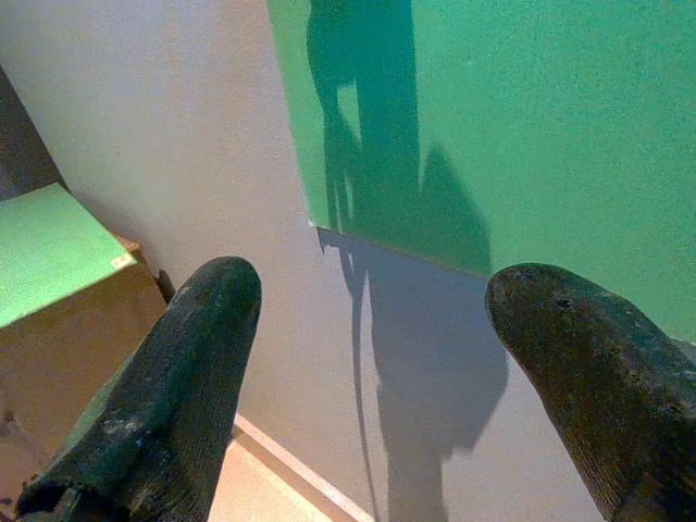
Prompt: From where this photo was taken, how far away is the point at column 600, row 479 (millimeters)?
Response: Its depth is about 71mm.

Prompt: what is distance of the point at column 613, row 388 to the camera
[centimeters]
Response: I'd estimate 7cm.

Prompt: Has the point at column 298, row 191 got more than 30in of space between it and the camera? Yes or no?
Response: No.

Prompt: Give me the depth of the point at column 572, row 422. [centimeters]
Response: Maybe 8cm.

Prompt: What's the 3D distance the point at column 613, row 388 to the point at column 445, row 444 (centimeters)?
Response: The distance is about 38cm.

